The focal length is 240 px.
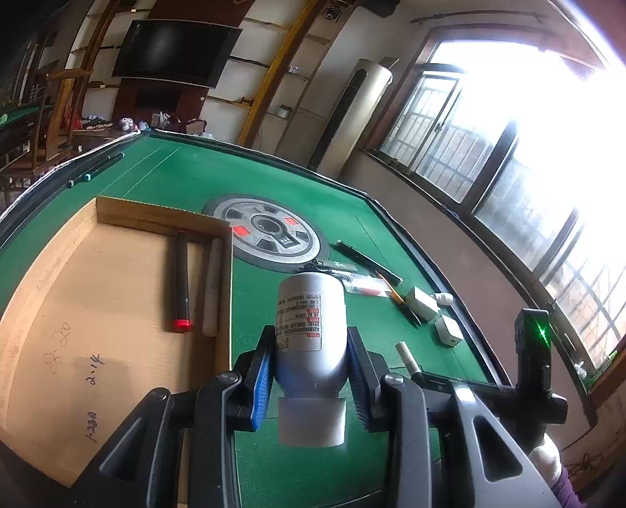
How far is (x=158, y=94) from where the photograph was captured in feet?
5.13

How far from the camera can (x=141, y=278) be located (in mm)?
205

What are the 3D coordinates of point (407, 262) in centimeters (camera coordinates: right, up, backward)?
(24.4, 1.8, -56.3)

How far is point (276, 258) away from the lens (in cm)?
34.3

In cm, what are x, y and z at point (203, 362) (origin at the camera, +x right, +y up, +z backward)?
(-8.9, -7.7, -17.8)

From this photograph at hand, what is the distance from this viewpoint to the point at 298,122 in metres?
2.07

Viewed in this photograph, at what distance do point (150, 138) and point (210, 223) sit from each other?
1.800ft

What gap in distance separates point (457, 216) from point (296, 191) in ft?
3.70

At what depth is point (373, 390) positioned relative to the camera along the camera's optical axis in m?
0.07

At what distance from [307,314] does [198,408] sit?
0.05 meters

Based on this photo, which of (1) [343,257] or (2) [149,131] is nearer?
(1) [343,257]

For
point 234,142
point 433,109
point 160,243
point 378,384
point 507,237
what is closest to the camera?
point 378,384

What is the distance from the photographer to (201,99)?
1.76 m

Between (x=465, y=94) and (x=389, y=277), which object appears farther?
(x=465, y=94)

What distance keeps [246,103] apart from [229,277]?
2433 mm

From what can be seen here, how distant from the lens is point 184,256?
242 mm

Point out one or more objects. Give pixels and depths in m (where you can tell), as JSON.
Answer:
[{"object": "grey stick", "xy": [213, 287], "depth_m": 0.233}, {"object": "cardboard box", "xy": [78, 313]}, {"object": "white labelled bottle", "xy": [311, 317], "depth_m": 0.087}]

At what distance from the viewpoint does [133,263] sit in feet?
0.69
